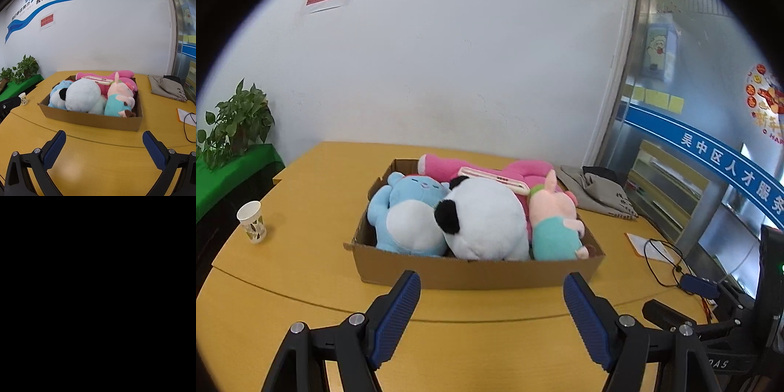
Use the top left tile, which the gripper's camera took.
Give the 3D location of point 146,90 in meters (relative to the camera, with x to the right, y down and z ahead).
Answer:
(0.324, -0.054, 0.562)

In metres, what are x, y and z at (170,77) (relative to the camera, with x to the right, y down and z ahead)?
(0.629, -0.191, 0.618)

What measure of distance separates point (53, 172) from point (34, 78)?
1.252 m

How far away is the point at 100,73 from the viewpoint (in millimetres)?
858

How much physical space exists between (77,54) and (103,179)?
101.3 centimetres

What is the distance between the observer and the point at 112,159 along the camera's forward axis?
0.232m

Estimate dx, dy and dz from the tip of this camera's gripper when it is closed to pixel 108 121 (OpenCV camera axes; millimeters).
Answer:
(27, 38, 183)

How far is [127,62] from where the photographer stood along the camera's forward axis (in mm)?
822

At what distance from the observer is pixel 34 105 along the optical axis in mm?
499

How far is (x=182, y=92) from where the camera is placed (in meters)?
0.451

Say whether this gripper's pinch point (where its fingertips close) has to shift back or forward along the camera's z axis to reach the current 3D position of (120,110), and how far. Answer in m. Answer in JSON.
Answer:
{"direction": "forward", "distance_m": 0.170}

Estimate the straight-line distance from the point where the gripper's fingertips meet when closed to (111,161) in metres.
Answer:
0.177

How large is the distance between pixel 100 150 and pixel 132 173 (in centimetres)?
12.8

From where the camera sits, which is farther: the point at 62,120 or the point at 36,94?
the point at 36,94

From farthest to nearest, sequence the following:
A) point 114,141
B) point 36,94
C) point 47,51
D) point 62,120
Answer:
point 47,51 > point 36,94 > point 62,120 > point 114,141

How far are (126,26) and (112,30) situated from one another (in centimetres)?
13.7

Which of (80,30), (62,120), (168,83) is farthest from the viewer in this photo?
(80,30)

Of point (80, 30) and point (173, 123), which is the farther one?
point (80, 30)

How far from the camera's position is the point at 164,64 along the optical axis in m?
0.711

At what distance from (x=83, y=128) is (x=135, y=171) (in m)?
0.244

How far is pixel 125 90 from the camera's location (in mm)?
333

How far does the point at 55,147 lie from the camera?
75 millimetres

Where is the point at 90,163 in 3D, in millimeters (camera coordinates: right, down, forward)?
(-26, 193, 226)

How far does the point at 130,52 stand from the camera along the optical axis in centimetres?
76.2

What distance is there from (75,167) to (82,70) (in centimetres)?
93.4

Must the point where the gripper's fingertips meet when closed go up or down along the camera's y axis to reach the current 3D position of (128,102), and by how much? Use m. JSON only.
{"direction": "up", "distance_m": 0.029}

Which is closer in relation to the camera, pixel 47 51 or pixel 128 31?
pixel 128 31
